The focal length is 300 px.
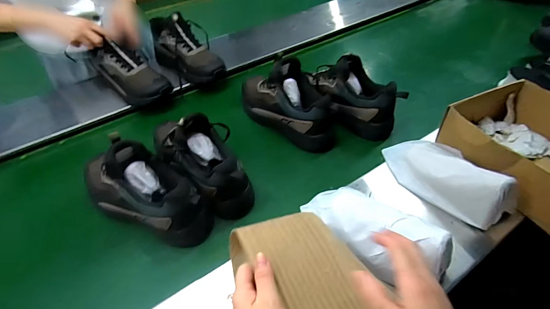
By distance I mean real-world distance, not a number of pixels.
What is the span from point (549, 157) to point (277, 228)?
0.594 meters

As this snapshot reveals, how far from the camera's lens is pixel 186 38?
0.852 m

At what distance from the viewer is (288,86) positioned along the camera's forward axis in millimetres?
686

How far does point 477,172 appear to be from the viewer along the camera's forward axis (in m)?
0.491

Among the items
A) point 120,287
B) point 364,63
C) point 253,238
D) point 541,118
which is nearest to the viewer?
point 253,238

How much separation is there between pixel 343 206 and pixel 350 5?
1250 mm

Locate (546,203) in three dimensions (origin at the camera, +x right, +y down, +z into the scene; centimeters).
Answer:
(43.7, 7.9, 47.8)

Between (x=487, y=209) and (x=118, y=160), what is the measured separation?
0.625m

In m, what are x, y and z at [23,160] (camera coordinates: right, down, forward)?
(-0.630, 0.015, 0.744)

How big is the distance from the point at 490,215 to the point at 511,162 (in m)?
0.106

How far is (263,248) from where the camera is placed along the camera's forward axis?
36.4 centimetres

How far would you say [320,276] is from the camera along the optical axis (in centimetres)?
35.4

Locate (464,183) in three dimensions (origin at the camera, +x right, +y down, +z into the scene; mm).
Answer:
(323, 49, 507)

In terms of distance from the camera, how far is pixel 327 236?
0.399 meters

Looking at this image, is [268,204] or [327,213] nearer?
[327,213]

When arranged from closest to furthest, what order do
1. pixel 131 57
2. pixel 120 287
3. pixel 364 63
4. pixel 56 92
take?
pixel 120 287 → pixel 131 57 → pixel 56 92 → pixel 364 63

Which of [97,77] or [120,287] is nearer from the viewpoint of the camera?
[120,287]

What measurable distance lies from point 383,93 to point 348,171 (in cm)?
18.4

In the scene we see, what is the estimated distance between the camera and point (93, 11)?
0.829 meters

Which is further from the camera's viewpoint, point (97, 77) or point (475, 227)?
point (97, 77)

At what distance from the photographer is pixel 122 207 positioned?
0.544 m

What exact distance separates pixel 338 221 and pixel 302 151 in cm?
24.6

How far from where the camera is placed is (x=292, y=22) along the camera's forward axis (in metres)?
1.644
